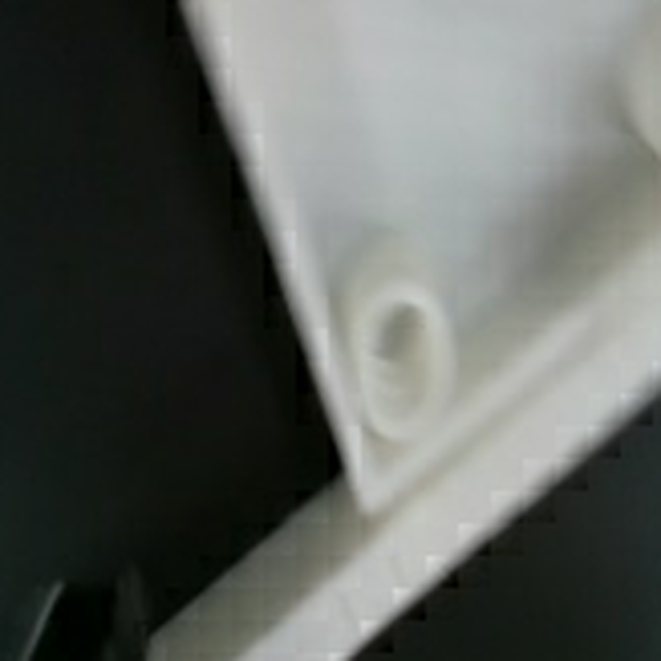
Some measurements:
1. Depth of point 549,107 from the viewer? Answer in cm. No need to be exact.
23
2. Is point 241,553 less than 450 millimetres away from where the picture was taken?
yes
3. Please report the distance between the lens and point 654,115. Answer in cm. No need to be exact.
22
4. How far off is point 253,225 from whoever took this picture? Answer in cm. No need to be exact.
22
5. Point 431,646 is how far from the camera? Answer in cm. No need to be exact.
28
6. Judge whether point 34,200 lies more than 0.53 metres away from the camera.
no
